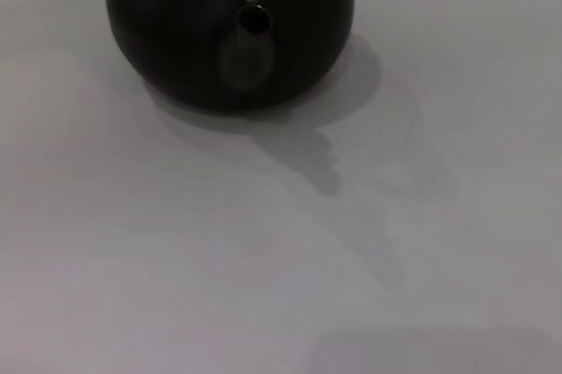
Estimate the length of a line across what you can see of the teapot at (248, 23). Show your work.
Physical size ~ 12.4 cm
Edge pixels: (111, 23), (351, 23)
Size in the image = 351 - 111 = 240 px
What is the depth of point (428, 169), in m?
0.326
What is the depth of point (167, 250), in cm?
28.7
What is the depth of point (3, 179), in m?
0.320
